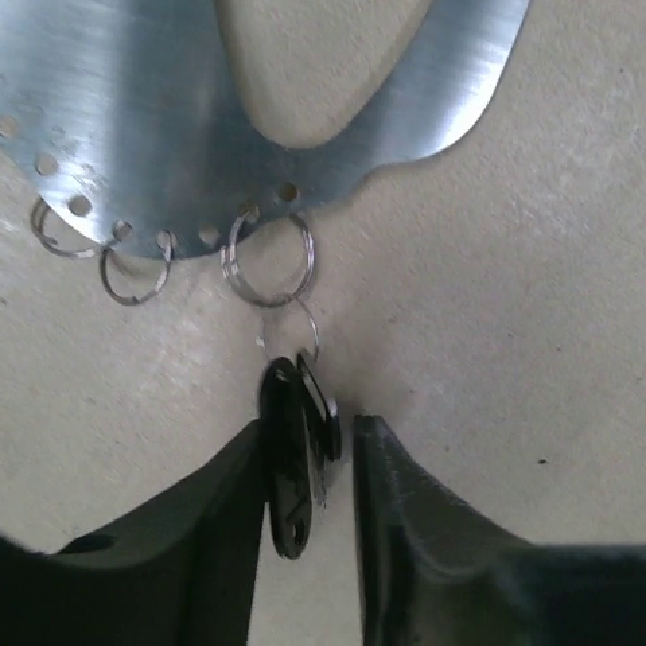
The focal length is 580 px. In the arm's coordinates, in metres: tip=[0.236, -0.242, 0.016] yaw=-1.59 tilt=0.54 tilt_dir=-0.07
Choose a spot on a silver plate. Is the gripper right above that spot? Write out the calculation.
Silver plate: at (100, 74)
Spot straight below the gripper: (318, 422)
Error right in the picture ≈ -0.048 m
Error up in the picture ≈ 0.082 m
Picture right, in the arm's axes = (cos(yaw), sin(yaw)) = (cos(-1.59), sin(-1.59)) = (-0.019, -1.000)
Picture up, in the arm's axes = (-sin(yaw), cos(yaw)) = (1.000, -0.019)
Move = error right × picture right + error up × picture up = -0.048 × (-0.019, -1.000) + 0.082 × (1.000, -0.019) = (0.083, 0.046) m
Goal = tip + move = (0.236, -0.242) + (0.083, 0.046) = (0.319, -0.196) m
Length of the move = √(0.083² + 0.046²) = 0.095 m
Lined up (within 0.02 m)? 0.095 ≥ 0.02, so no
